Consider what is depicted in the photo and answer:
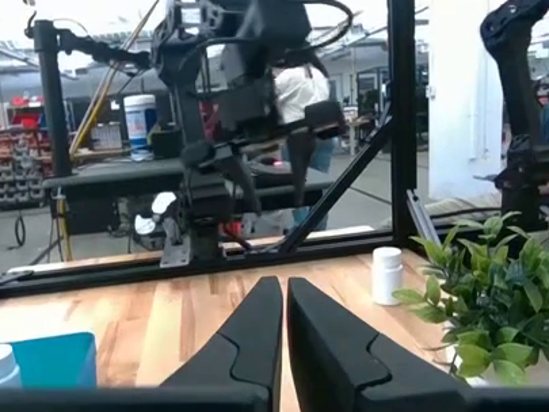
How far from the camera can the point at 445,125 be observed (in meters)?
3.587

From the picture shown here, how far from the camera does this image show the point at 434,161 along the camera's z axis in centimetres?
366.4

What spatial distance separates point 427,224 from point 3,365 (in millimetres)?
671

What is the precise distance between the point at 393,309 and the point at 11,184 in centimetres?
430.5

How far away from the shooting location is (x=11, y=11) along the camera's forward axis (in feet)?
12.269

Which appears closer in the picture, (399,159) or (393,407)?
(393,407)

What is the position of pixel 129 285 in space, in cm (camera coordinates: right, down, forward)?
(-25.2, 13.8, 74.2)

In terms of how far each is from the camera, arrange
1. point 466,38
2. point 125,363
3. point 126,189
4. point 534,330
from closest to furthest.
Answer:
1. point 534,330
2. point 125,363
3. point 126,189
4. point 466,38

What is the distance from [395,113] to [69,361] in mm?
648

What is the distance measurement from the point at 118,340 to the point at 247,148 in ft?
1.012

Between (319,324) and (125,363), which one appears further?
(125,363)

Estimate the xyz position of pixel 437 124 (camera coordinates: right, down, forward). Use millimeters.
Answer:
(1287, -650, 3609)

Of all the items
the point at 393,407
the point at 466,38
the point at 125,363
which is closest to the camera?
the point at 393,407

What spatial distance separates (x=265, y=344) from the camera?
0.069 meters

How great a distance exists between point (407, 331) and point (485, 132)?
131.70 inches

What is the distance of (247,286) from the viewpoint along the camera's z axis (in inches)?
27.70

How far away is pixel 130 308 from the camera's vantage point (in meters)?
0.652

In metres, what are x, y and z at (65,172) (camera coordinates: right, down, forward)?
(-0.532, -0.084, 1.082)

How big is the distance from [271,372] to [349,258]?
0.744 m

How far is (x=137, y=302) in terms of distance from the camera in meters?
0.672

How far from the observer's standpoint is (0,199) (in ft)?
13.084

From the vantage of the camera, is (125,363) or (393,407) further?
(125,363)

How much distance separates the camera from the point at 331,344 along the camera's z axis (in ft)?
0.232
